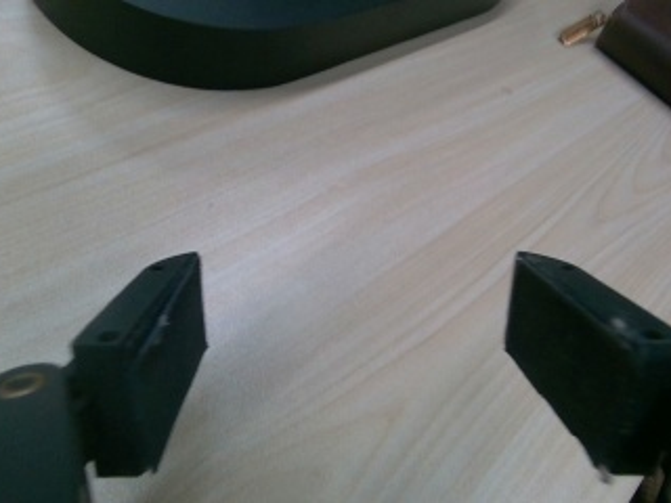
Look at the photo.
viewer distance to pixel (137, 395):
63 mm.
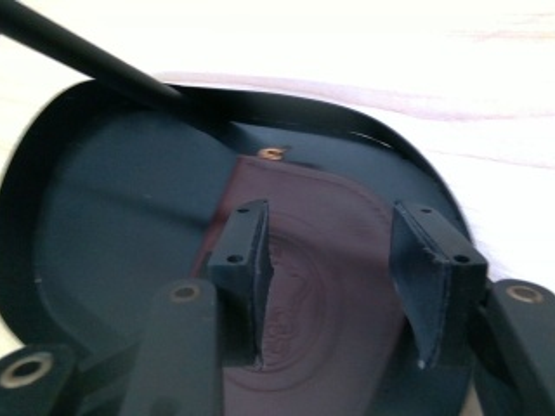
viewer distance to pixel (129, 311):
211 mm.
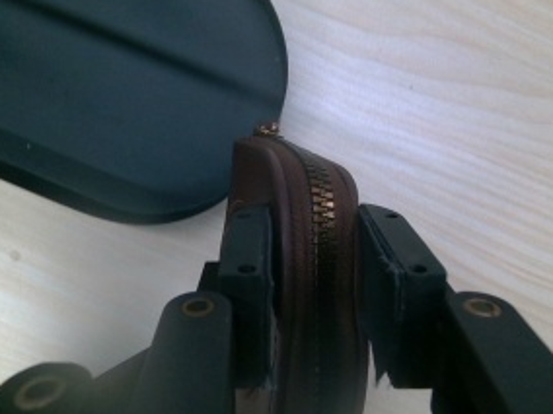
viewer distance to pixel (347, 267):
113 mm.
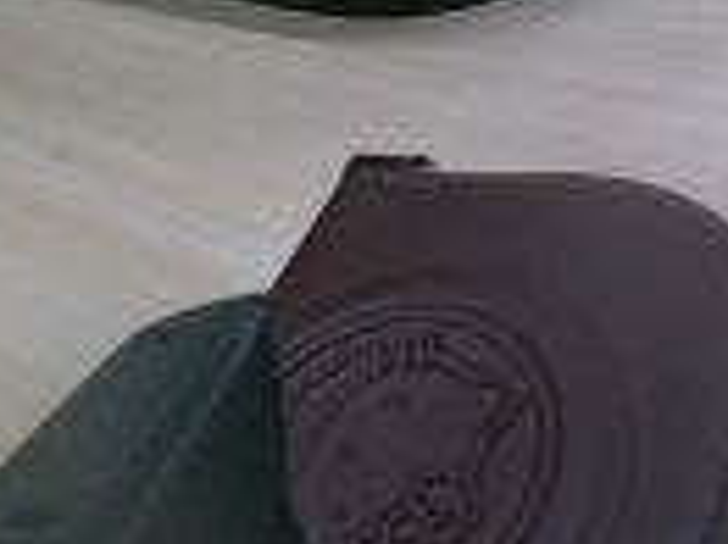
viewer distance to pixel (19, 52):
313 mm.
